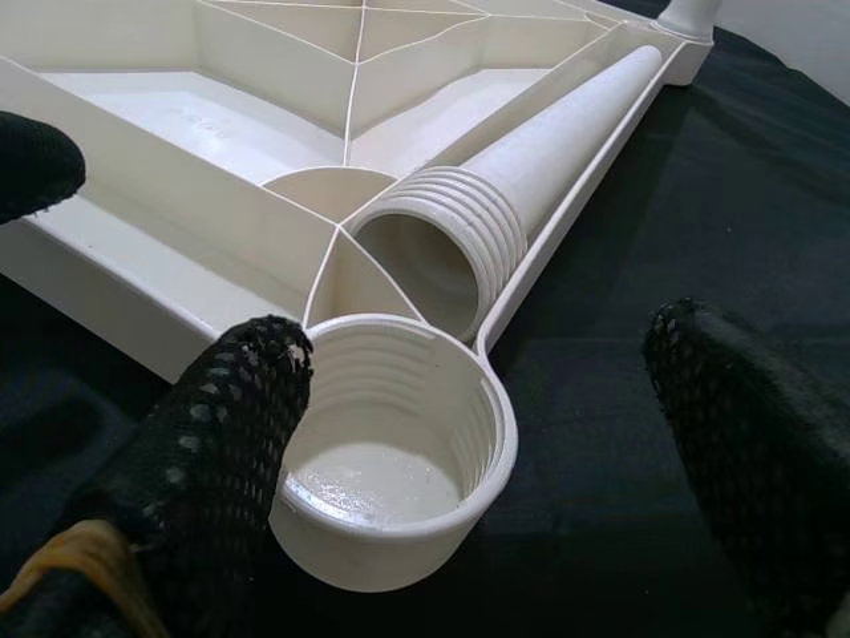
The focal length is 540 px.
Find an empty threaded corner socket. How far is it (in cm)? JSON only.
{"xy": [392, 445], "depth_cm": 15.4}
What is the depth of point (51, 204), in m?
0.13
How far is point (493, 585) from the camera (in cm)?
14.4
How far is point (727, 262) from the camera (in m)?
0.28
